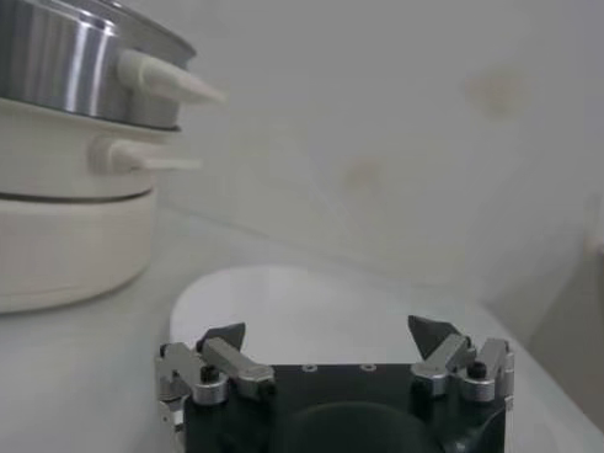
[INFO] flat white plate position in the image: (320, 302)
